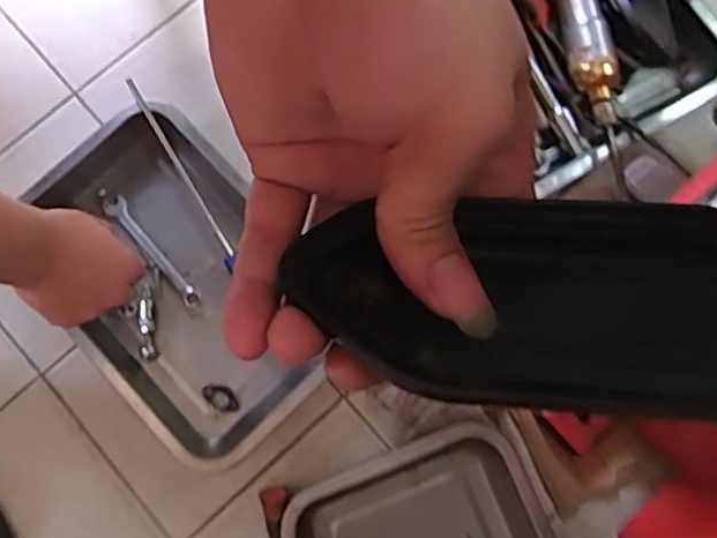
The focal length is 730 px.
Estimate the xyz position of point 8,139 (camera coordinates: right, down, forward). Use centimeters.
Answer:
(-35.3, -13.1, 68.7)

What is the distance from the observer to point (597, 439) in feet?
2.33

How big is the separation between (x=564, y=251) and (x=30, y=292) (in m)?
0.45

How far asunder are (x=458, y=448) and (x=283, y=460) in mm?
158

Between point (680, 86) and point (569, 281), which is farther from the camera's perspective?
point (680, 86)

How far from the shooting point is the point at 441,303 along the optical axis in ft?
0.64

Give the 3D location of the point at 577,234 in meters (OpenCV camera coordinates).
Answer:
(0.057, -0.010, 0.208)

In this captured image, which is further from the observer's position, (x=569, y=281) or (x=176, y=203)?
(x=176, y=203)

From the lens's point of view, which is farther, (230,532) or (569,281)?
(230,532)

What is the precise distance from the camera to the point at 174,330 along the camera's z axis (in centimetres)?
68.6

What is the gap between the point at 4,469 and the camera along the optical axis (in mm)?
645

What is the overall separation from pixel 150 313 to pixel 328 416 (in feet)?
0.63

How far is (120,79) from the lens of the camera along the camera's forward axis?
2.346 feet

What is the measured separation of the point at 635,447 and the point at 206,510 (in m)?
0.39

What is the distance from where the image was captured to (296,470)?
2.263ft

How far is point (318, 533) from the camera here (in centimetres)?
67.2

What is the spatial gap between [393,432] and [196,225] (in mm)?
269

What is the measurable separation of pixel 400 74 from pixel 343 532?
585 millimetres

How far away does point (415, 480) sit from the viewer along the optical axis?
0.69m

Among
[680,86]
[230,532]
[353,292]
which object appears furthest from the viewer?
[680,86]

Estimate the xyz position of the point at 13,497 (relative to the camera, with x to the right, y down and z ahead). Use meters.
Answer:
(-0.316, 0.208, 0.644)

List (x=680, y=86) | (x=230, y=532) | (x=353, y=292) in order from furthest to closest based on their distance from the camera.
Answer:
(x=680, y=86) → (x=230, y=532) → (x=353, y=292)

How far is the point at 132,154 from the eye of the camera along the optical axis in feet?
2.30
